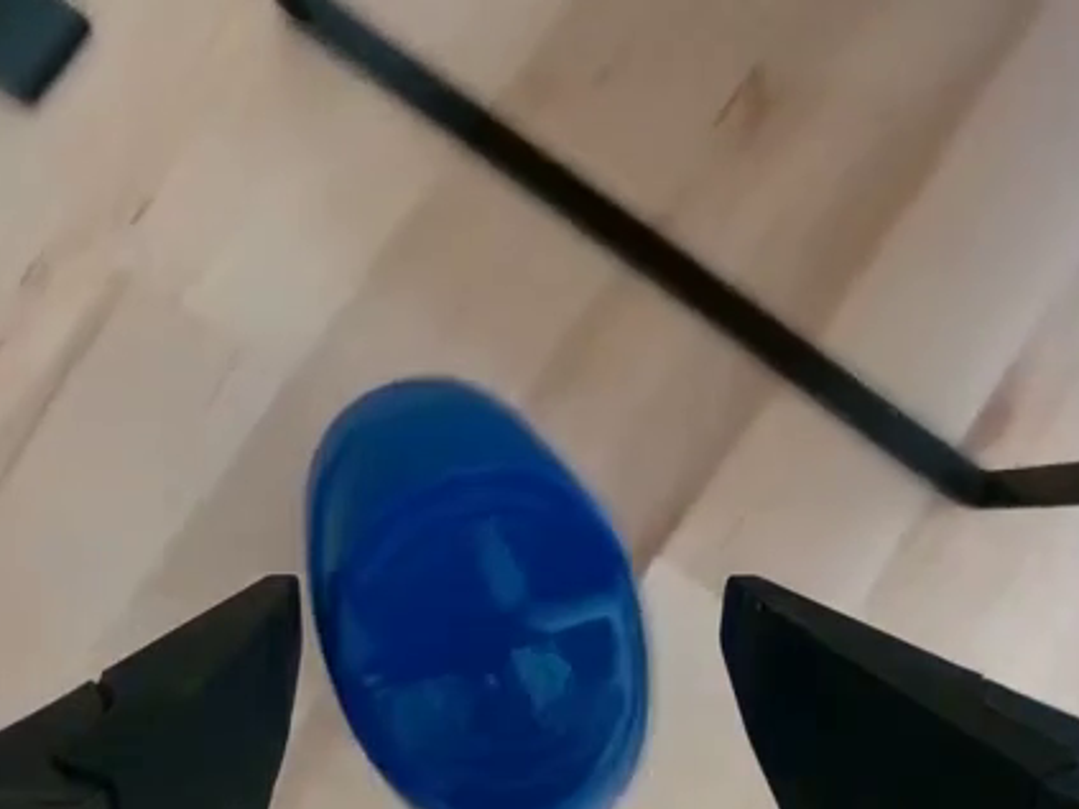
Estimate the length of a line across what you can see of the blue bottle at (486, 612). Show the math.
Real size ≈ 3.7 cm
Endpoints: (325, 655), (630, 574)
Size in pixels = √((630 − 325)² + (655 − 574)²) = 316 px
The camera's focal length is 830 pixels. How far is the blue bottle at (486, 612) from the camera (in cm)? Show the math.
Depth = focal length × real size / size in pixels = 830 × 3.7 / 316 = 9.7 cm
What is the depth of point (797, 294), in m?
0.196
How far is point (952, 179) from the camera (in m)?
0.200
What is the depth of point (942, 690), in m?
0.073
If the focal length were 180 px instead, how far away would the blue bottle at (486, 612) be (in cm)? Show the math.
Depth = focal length × real size / size in pixels = 180 × 3.7 / 316 = 2.1 cm
